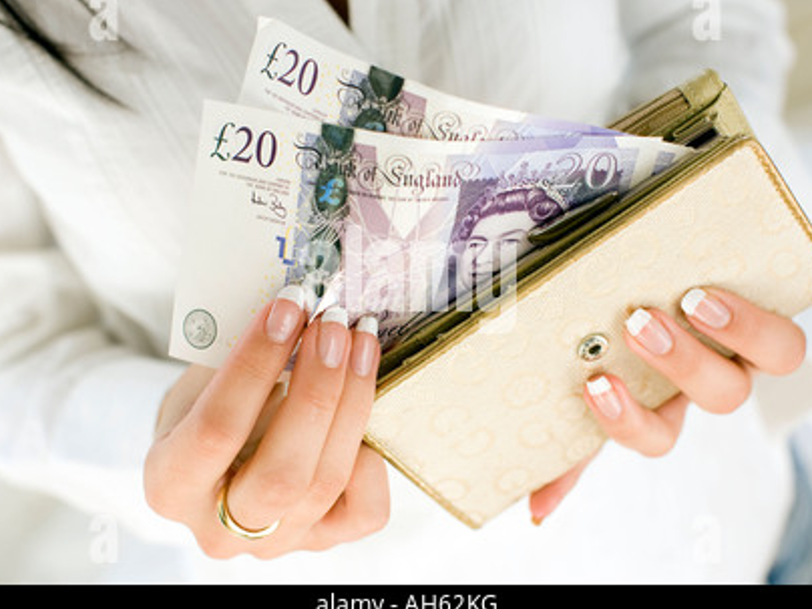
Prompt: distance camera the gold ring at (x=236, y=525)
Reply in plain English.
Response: Roughly 0.255 metres from the viewpoint.

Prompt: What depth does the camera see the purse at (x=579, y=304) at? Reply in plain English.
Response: Somewhere near 0.251 metres.

